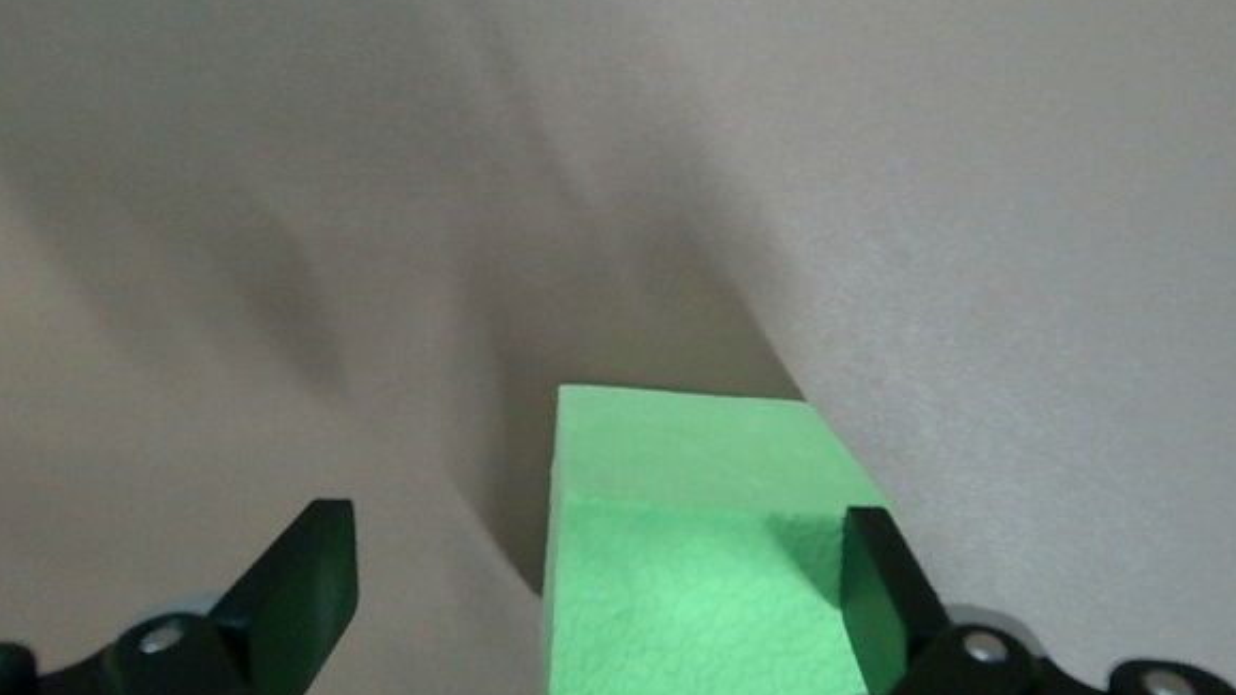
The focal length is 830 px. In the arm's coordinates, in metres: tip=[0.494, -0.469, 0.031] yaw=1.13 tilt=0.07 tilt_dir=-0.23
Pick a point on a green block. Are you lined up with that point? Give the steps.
Green block: pixel (696, 627)
Going straight down, the gripper lands at: (600, 549)
Error right in the picture ≈ 0.018 m
Error up in the picture ≈ -0.003 m
Picture right, in the arm's axes = (cos(yaw), sin(yaw)) = (cos(1.13), sin(1.13)) = (0.427, 0.904)
Picture up, in the arm's axes = (-sin(yaw), cos(yaw)) = (-0.904, 0.427)
Move = error right × picture right + error up × picture up = 0.018 × (0.427, 0.904) + (-0.003) × (-0.904, 0.427) = (0.010, 0.015) m
Target = tip + move = (0.494, -0.469) + (0.010, 0.015) = (0.504, -0.454) m
Distance to move = √(0.010² + 0.015²) = 0.018 m
Lined up (within 0.02 m)? 0.018 < 0.02, so yes
